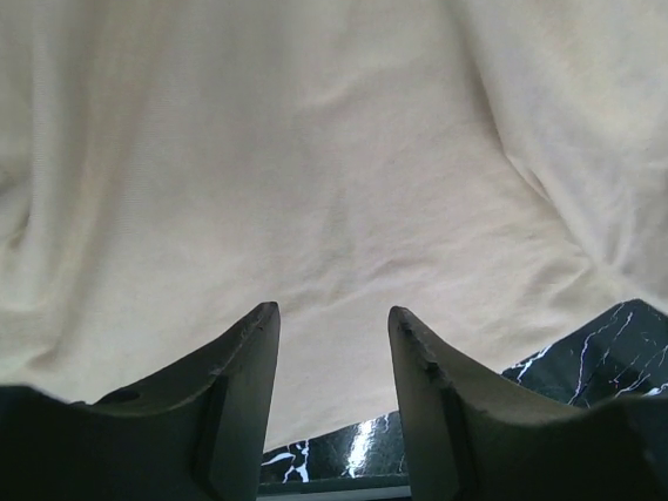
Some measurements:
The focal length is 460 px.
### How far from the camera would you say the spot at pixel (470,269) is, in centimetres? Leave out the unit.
24.8

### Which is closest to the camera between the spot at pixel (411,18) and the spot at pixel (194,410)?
spot at pixel (194,410)

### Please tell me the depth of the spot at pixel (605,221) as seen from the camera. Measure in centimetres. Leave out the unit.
25.5

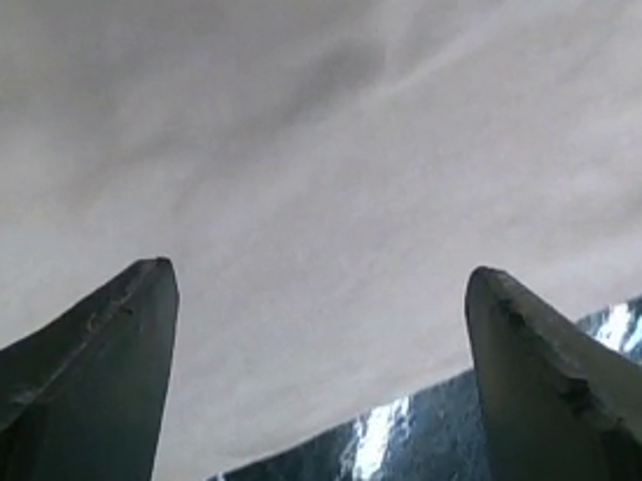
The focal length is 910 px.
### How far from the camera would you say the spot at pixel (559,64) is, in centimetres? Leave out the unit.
19.2

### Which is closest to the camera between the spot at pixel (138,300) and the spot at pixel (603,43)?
spot at pixel (138,300)

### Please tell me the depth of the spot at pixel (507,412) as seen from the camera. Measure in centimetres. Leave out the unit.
12.4

